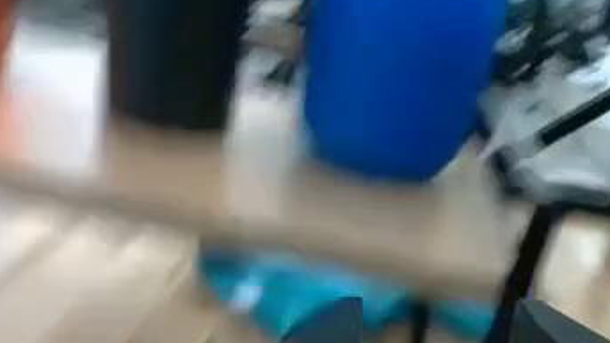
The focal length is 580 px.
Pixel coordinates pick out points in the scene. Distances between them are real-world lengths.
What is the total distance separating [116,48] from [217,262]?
0.704ft

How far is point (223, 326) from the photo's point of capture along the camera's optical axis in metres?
0.379

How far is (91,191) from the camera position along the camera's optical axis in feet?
0.674

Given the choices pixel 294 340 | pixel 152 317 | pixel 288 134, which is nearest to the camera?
pixel 294 340

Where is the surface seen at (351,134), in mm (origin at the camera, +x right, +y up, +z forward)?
(21, 16, 254)

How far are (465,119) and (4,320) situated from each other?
0.942 ft

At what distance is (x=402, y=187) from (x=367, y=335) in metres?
0.173

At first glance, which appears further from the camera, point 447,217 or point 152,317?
point 152,317

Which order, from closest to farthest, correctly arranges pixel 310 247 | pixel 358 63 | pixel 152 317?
pixel 310 247 < pixel 358 63 < pixel 152 317

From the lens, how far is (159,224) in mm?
207

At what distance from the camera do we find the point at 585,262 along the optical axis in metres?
0.574

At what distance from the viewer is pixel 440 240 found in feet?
0.684

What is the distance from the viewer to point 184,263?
0.444 meters

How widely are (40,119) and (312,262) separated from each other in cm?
13.1

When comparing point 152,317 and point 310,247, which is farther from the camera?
point 152,317

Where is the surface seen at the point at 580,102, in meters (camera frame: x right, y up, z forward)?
(0.353, 0.091, 0.706)

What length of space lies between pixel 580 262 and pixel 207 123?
0.462 meters

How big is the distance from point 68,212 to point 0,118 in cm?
6.7

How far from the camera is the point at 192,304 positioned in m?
0.396

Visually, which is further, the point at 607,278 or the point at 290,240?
the point at 607,278

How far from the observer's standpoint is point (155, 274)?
423 millimetres

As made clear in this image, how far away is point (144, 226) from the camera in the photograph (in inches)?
8.20

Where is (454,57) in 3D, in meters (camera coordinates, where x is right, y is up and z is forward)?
(0.061, 0.047, 0.235)
